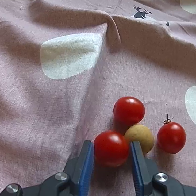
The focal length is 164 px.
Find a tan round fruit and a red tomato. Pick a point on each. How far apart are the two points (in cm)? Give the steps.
Tan round fruit: pixel (139, 136), depth: about 12.9 cm
Red tomato: pixel (111, 147), depth: about 11.5 cm
Offset in the image plane: about 2.3 cm
Depth offset = 12.9 - 11.5 = 1.4 cm
Straight-line distance = sqrt(offset in the image plane^2 + depth offset^2) = sqrt(2.3^2 + 1.4^2) = 2.7 cm
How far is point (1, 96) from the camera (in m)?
0.127
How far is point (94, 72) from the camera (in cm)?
14.7
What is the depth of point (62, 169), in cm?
9.5
